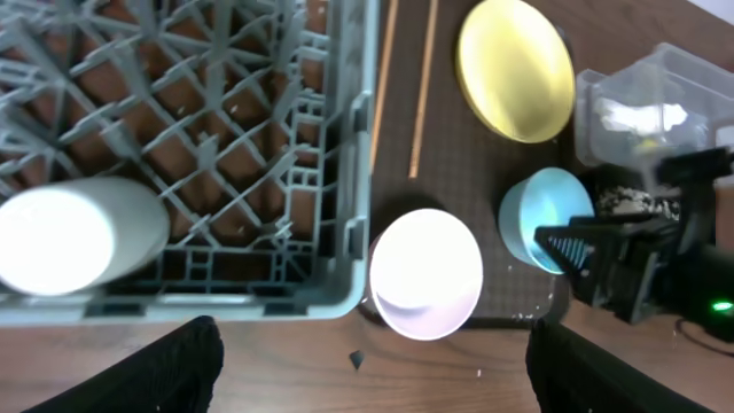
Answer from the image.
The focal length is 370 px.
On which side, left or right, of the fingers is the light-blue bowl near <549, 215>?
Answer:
Looks like right.
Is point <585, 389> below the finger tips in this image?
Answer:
Yes.
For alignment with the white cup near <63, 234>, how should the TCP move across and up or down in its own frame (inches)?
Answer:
In the gripper's frame, pointing the fingers straight at the white cup near <63, 234> calls for a shift of 6.2 in to the left and 1.0 in down.
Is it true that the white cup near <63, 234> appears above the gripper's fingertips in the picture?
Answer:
Yes.
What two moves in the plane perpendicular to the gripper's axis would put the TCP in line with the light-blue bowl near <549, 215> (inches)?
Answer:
Go 8.0 in to the right and 4.7 in down.
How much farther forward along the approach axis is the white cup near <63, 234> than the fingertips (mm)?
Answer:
95 mm ahead.
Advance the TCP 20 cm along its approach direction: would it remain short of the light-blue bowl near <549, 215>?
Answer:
yes
